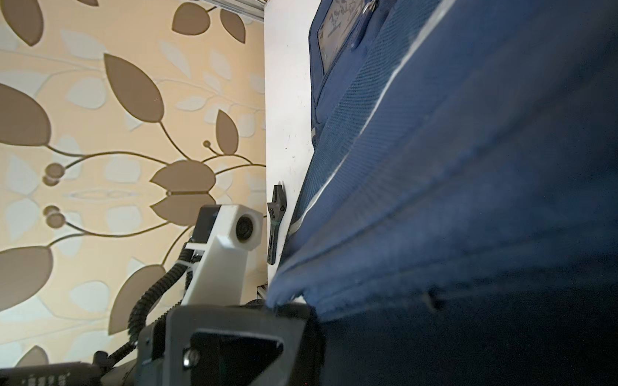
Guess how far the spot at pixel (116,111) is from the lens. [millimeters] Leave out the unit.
569
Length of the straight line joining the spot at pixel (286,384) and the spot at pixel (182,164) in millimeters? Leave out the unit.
653
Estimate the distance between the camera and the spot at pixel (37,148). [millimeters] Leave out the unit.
514
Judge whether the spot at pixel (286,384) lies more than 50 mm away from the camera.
yes
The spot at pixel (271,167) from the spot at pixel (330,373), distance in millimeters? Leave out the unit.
561
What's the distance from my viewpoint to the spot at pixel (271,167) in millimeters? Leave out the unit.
610
